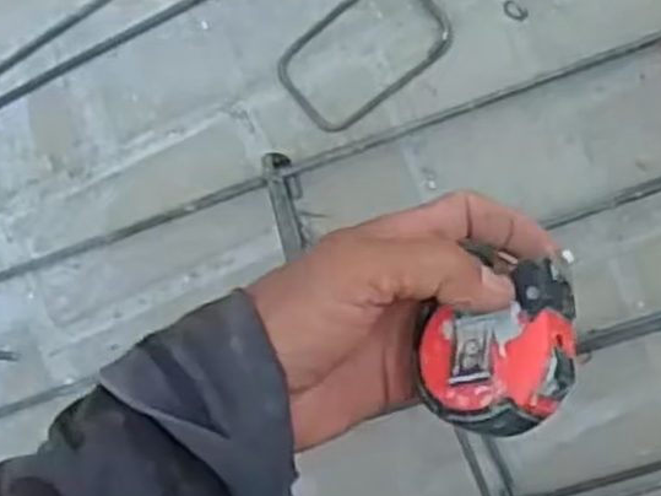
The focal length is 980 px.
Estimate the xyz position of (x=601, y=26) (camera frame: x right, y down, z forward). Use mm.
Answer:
(200, -162, 688)

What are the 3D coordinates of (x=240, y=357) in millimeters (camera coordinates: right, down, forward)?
(-30, 41, 377)

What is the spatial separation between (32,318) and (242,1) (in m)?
0.29

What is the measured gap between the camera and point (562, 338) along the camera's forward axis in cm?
39.7

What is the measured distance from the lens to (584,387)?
0.69m

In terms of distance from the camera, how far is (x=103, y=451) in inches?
14.12

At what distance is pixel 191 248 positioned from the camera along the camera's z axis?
0.77m

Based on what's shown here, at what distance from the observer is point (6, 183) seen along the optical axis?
2.659 feet

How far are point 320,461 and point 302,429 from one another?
360 mm

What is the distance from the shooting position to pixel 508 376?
15.31 inches

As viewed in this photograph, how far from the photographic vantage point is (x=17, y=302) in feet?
2.66

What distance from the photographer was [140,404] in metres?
0.37

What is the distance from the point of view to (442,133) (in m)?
0.72

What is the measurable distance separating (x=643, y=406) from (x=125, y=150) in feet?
1.43

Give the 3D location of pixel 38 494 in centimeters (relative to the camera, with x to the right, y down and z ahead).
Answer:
(-9.3, 8.2, 35.1)
